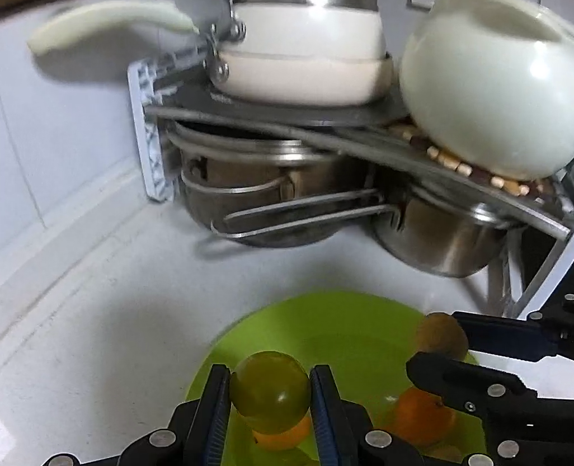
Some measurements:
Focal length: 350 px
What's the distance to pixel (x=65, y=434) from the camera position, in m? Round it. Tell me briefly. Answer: Around 0.17 m.
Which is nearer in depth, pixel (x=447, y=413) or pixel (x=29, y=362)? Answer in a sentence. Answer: Pixel (x=447, y=413) is nearer the lens.
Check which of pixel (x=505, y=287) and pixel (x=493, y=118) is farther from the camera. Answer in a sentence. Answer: It would be pixel (x=505, y=287).
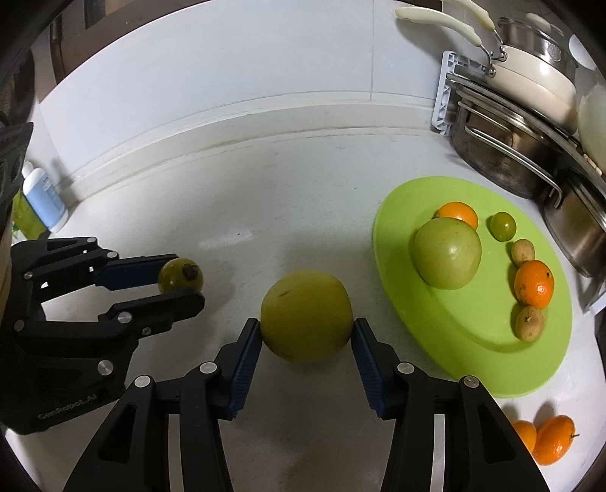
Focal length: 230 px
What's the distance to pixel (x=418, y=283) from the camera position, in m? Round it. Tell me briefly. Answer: Around 0.14 m.
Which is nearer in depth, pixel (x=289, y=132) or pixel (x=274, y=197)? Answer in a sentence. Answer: Pixel (x=274, y=197) is nearer the lens.
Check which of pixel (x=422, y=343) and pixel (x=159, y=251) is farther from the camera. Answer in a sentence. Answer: It would be pixel (x=159, y=251).
